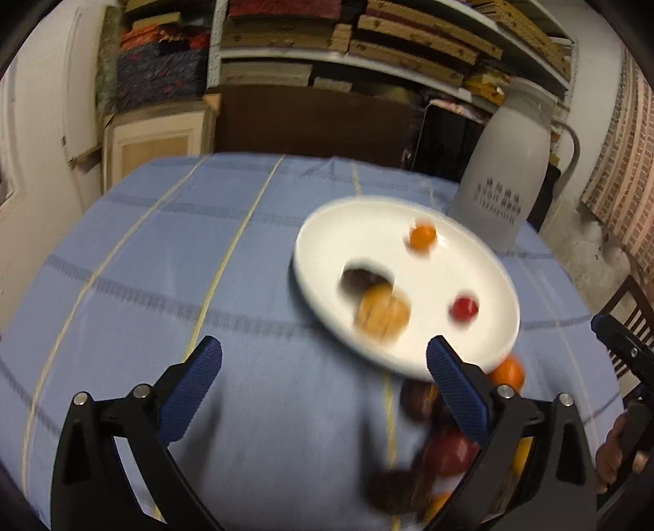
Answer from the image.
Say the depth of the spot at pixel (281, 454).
The depth is 0.131 metres.
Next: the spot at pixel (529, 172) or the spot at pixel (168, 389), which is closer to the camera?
The spot at pixel (168, 389) is in front.
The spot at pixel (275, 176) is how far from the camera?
0.422 metres, roughly.
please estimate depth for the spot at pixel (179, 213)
It's about 0.308 metres away.
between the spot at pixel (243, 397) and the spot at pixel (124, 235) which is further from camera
That would be the spot at pixel (124, 235).
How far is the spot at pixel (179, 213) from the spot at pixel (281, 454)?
Close to 0.321 metres.
